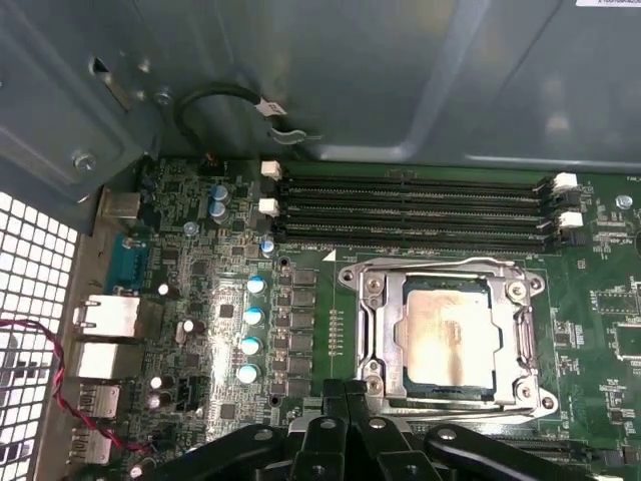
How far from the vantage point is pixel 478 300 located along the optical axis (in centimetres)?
18.8

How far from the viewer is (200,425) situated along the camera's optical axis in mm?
181

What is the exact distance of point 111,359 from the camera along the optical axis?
162mm

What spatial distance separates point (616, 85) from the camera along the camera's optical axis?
151 millimetres

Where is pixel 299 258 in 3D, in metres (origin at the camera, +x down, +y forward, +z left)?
(0.007, 0.202, 0.009)

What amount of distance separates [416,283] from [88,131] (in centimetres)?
15.1

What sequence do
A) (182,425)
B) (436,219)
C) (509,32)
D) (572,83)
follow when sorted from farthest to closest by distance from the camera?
(436,219) > (182,425) > (572,83) > (509,32)

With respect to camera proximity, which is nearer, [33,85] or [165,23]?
[33,85]

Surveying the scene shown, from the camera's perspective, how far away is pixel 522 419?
0.589ft

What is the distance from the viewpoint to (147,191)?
0.21m

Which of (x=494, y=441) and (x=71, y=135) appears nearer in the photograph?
(x=494, y=441)

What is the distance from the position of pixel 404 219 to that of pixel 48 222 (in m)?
0.16

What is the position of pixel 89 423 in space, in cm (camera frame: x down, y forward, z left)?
(6.6, 14.5, 8.4)

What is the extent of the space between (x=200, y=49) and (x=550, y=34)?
12.0cm

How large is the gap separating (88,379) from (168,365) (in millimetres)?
34

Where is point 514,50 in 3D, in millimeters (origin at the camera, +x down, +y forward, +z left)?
(-68, 137, -68)

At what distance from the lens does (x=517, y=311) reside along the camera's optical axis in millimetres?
189

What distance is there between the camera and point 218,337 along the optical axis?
191 millimetres

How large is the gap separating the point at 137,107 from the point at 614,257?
0.773 feet

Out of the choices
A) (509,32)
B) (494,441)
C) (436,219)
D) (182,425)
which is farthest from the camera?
(436,219)

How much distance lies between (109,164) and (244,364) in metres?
0.10

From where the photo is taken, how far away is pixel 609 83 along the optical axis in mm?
150

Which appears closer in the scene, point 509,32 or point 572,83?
point 509,32
